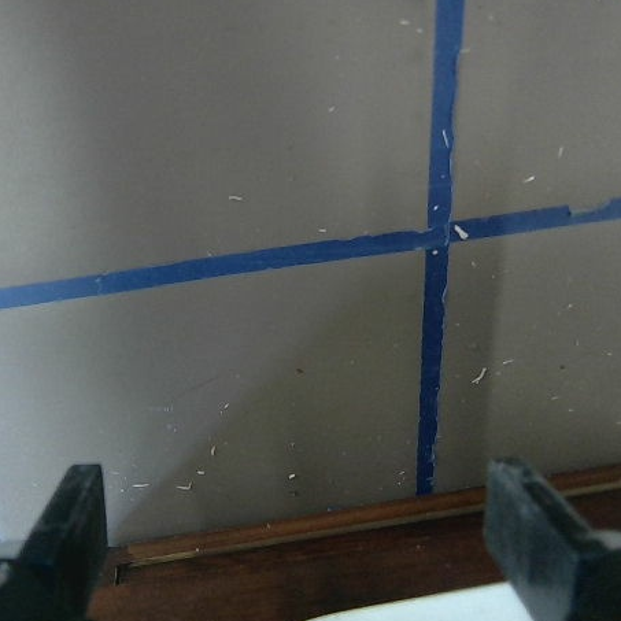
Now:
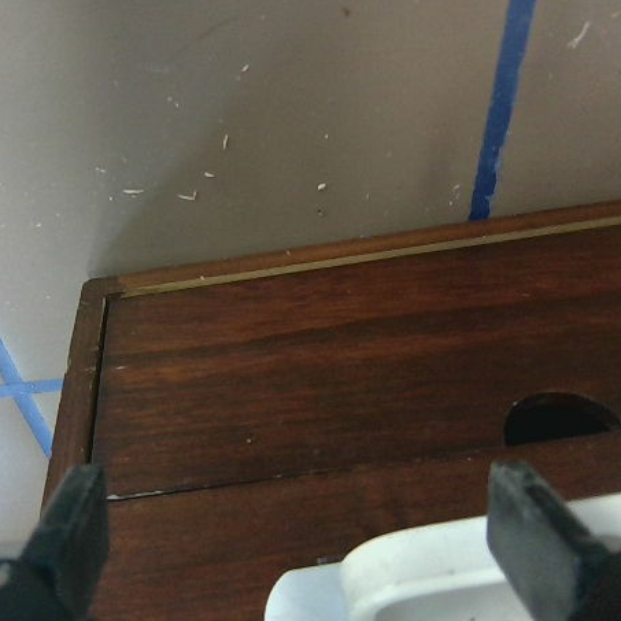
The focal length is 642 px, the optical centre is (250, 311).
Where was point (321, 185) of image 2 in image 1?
[291, 475]
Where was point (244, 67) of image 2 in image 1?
[225, 405]
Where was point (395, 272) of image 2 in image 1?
[355, 546]
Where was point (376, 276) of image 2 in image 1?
[339, 550]
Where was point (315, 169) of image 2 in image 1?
[286, 465]
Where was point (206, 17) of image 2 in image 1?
[195, 377]
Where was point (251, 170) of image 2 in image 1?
[234, 468]
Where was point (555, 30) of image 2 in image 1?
[461, 373]
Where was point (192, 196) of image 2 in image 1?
[188, 486]
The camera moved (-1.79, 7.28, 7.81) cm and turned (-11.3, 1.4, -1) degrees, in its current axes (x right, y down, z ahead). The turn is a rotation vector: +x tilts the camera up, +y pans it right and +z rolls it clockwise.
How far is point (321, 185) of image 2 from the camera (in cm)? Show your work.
Match in image 1: (291, 475)
Lens distortion: small
Without the rotation = (291, 475) rotated by (11.3, -1.4, 1) degrees = (273, 345)
Shift in y = 345 − 185 = 160 px
Pixels from centre = 345 − 311 = 34 px
Depth = (focal length × move down − pixels from centre × move ahead) ÷ shift = (642 × 7.28 − 34 × 7.81) ÷ 160 = (4673.76 − 265.54) ÷ 160 = 4408.22 ÷ 160 = 27.6 cm
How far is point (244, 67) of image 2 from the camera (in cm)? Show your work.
Match in image 1: (225, 405)
Lens distortion: small
Without the rotation = (225, 405) rotated by (11.3, -1.4, 1) degrees = (209, 277)
Shift in y = 277 − 67 = 210 px
Pixels from centre = 277 − 311 = -34 px
Depth = (focal length × move down − pixels from centre × move ahead) ÷ shift = (642 × 7.28 − (-34) × 7.81) ÷ 210 = (4673.76 − (-265.54)) ÷ 210 = 4939.3 ÷ 210 = 23.5 cm
